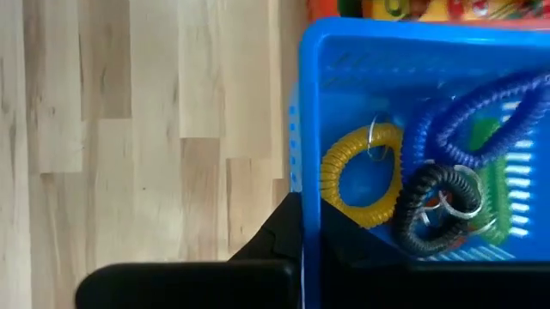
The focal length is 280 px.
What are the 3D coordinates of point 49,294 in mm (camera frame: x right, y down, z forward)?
(-212, 126, 252)

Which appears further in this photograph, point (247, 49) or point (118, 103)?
point (247, 49)

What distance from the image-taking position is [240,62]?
0.941ft

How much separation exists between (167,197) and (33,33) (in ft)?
0.62

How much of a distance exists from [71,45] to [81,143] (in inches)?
3.58

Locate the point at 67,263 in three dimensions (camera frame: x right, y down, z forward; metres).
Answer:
(-0.198, 0.099, 0.255)

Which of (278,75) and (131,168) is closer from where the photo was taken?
(131,168)

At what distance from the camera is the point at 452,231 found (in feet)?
0.46

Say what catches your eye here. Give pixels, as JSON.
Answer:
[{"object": "blue coil", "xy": [481, 112]}, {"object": "black coil", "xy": [438, 206]}, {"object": "blue basket", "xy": [404, 51]}, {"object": "yellow coil", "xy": [357, 175]}]

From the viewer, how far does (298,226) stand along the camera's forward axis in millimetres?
76

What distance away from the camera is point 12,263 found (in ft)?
0.81

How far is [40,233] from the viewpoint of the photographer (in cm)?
25.1

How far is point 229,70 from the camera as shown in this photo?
11.20 inches

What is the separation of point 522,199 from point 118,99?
31.9cm

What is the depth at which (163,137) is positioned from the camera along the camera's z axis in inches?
10.71

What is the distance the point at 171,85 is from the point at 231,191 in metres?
0.12

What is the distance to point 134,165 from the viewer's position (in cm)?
26.7
